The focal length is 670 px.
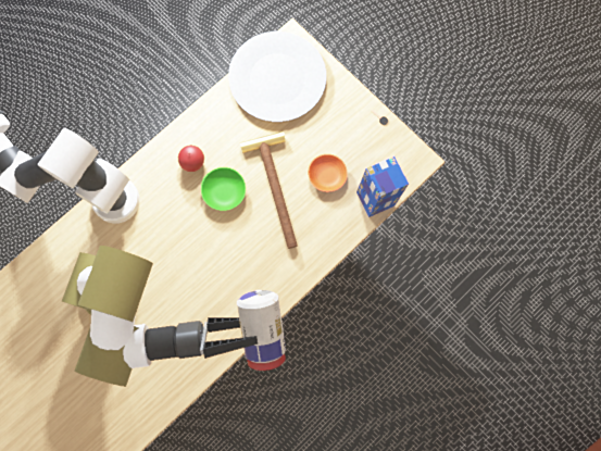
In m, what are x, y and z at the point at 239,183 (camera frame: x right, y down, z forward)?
(-0.149, -0.104, 1.630)

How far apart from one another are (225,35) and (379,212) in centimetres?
116.7

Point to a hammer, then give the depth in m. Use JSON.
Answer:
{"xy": [273, 180], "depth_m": 1.619}

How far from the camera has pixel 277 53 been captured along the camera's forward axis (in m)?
1.72

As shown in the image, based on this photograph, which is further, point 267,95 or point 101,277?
point 267,95

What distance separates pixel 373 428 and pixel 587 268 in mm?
895

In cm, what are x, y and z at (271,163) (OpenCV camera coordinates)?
(-7.2, -15.1, 162.9)

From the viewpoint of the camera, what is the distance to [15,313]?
1557 mm

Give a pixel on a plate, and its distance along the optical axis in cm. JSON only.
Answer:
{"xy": [277, 76], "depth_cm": 170.3}

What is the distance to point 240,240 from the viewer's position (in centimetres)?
161.0

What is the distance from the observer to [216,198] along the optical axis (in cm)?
162.8

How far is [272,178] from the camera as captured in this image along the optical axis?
5.315 feet

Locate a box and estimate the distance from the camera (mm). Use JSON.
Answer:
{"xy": [382, 186], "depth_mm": 1449}

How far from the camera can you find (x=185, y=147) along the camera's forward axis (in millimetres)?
1604

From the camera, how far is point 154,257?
1596 mm

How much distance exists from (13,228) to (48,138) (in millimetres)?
343

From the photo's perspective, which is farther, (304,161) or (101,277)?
(304,161)

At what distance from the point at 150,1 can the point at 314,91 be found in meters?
1.12

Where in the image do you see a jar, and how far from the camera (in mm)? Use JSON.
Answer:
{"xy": [264, 327], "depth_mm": 1212}

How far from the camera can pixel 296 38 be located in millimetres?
1709
